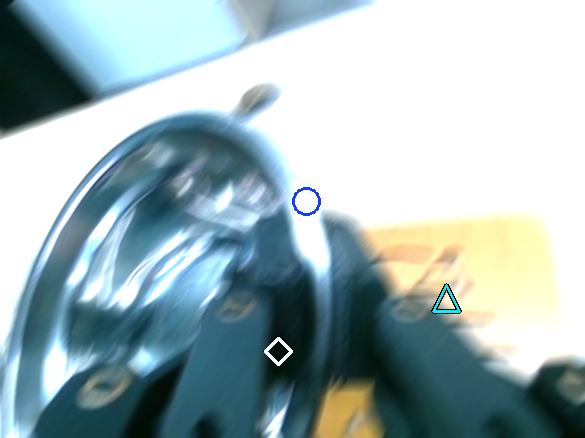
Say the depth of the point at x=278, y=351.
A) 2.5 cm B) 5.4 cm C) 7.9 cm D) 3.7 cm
C
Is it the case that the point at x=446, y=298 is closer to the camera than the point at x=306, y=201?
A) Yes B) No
B
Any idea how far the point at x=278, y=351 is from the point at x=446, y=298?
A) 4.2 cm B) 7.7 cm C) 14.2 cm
C
